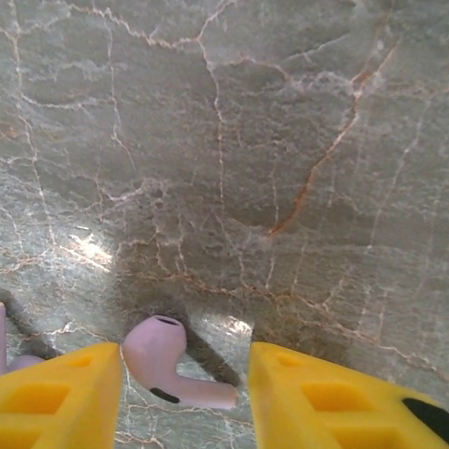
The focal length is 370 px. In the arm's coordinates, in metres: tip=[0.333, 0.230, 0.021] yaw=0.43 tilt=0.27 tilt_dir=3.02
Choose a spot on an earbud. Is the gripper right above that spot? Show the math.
Earbud: at (153, 348)
Going straight down, the gripper lands at: (184, 359)
Error right in the image ~ -0.007 m
Error up in the image ~ 0.007 m
Image right, in the arm's axes = (cos(yaw), sin(yaw)) = (cos(0.43), sin(0.43)) = (0.909, 0.417)
Image up, in the arm's axes = (-sin(yaw), cos(yaw)) = (-0.417, 0.909)
Move = error right * image right + error up * image up = -0.007 * (0.909, 0.417) + 0.007 * (-0.417, 0.909) = (-0.009, 0.003) m
Target = tip + move = (0.333, 0.230) + (-0.009, 0.003) = (0.324, 0.233) m
Distance to move = sqrt((-0.009)**2 + 0.003**2) = 0.009 m
Lined up (within 0.02 m)? 0.009 < 0.02, so yes
